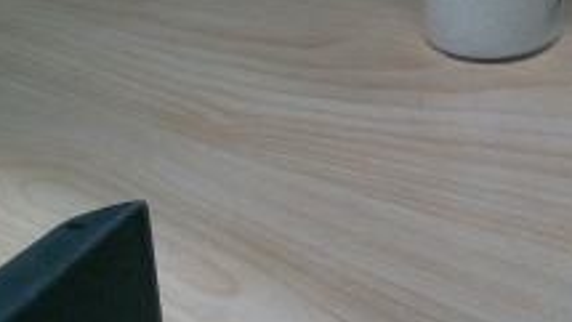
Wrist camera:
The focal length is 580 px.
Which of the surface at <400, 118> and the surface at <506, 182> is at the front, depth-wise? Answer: the surface at <506, 182>
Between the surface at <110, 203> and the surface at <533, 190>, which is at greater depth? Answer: the surface at <110, 203>
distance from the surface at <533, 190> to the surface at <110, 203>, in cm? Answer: 18.5 cm
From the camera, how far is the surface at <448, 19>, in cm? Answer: 30.0 cm
